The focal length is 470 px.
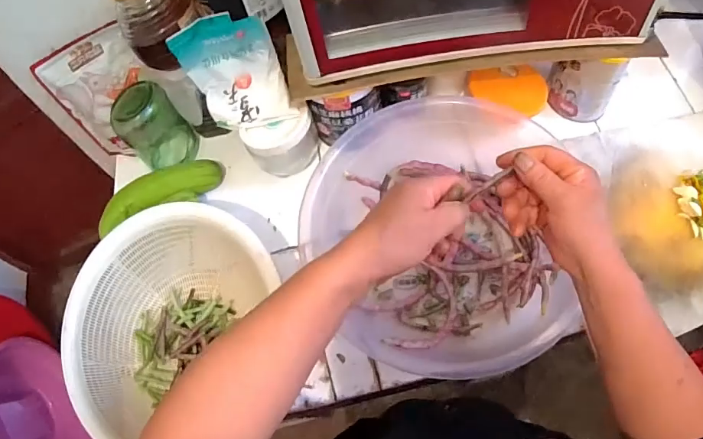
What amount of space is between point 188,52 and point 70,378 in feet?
1.350

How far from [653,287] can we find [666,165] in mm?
196

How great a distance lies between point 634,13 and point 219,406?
0.574 meters

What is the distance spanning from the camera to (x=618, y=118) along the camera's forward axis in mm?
625

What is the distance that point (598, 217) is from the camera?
1.120 feet

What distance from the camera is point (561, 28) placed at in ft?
1.526

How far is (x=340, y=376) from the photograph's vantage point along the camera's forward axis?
524 mm

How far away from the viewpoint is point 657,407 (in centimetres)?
29.3

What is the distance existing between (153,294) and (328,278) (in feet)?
1.234

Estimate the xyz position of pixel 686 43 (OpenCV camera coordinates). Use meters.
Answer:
(0.636, -0.368, 0.704)

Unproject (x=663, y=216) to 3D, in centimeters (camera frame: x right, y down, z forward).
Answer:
(41.9, -1.1, 53.6)

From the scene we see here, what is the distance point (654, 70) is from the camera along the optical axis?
0.666 metres

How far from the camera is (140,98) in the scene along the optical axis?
59.1cm

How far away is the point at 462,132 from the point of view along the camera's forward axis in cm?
61.5

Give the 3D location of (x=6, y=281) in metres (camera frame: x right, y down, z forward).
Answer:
(-1.320, 0.195, 1.408)

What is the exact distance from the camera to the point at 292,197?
0.634m
